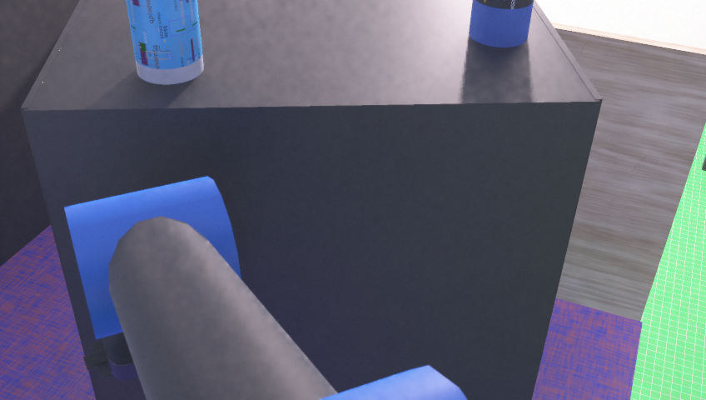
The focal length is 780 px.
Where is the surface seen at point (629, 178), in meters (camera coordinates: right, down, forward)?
(0.448, -0.034, 1.267)

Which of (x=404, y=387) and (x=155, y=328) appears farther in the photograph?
(x=155, y=328)

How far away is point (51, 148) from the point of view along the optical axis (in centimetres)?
68.4

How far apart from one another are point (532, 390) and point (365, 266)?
11.38 inches

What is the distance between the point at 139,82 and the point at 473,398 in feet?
1.717

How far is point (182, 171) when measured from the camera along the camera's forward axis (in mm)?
707

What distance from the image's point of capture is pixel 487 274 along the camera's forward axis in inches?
31.81

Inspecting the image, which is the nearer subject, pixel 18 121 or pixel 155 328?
pixel 155 328

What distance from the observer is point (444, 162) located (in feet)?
2.368

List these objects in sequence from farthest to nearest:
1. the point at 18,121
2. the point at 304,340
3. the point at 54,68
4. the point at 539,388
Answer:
the point at 18,121 → the point at 539,388 → the point at 304,340 → the point at 54,68

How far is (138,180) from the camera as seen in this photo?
71.0 centimetres

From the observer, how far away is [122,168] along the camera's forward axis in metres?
0.701

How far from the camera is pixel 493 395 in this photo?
3.023ft

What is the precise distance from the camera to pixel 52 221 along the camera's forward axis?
2.393ft

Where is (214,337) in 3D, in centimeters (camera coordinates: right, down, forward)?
(-6.1, 6.0, 34.3)

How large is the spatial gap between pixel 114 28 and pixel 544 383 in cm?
75.4

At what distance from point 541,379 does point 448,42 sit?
0.570m

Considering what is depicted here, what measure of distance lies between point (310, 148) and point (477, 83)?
16.4cm

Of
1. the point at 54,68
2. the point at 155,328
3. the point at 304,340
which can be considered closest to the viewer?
the point at 155,328

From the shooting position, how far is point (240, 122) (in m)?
0.682

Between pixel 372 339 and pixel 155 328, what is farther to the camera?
pixel 372 339

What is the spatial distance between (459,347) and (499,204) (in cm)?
19.8

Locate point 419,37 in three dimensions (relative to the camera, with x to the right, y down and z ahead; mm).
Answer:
(67, -166, 798)
